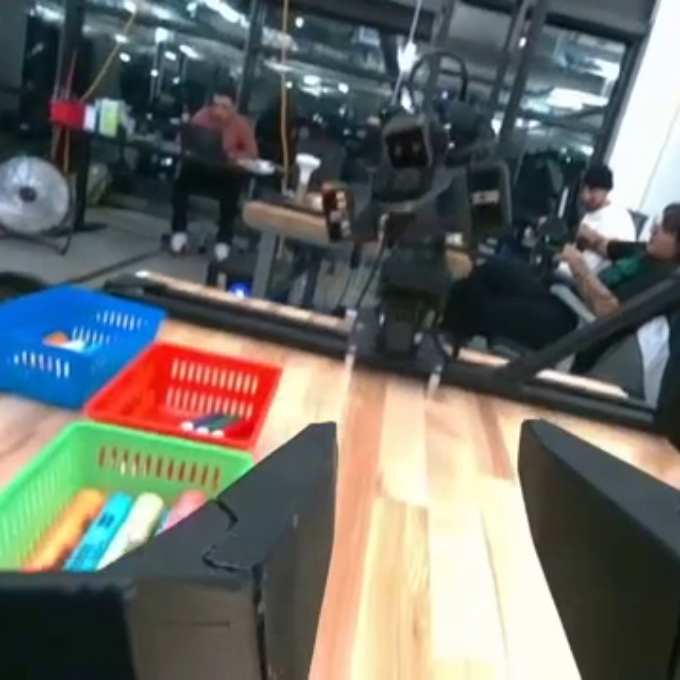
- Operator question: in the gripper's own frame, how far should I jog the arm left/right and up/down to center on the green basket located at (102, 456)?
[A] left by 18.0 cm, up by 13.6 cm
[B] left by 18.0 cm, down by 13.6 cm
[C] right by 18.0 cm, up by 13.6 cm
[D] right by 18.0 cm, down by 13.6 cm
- [B]
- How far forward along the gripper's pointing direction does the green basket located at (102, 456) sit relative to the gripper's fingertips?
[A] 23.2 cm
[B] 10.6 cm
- [A]
